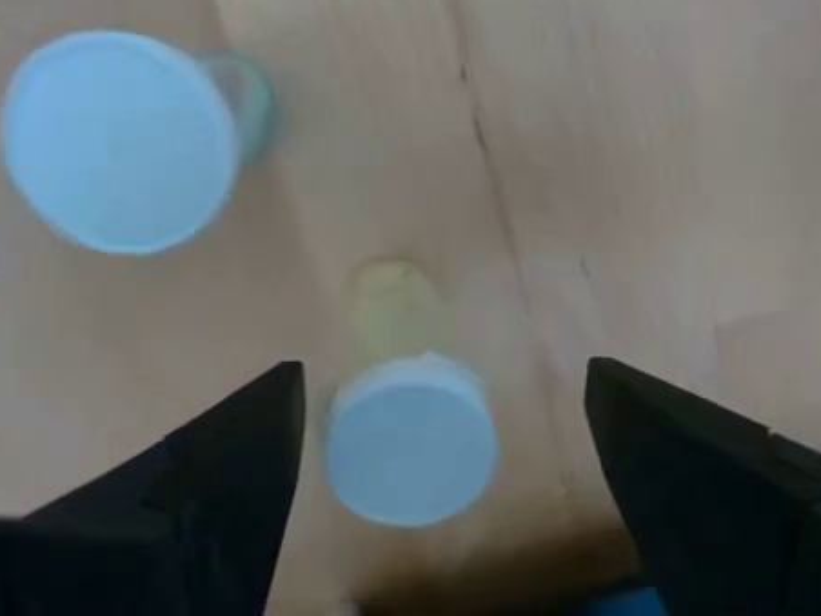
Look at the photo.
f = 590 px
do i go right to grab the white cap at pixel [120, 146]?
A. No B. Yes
A.
